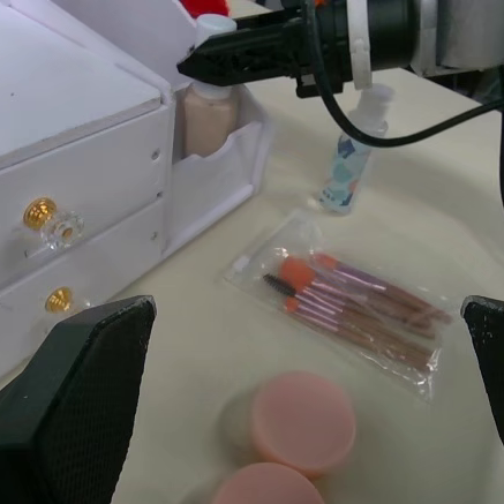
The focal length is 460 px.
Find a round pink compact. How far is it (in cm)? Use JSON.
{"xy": [303, 420], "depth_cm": 23.4}
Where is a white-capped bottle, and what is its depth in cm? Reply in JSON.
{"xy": [352, 155], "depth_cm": 34.2}
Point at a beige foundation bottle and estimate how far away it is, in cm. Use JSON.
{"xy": [211, 106], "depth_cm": 29.1}
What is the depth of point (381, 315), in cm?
30.3
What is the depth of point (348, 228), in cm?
37.2
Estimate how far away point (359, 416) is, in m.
0.250
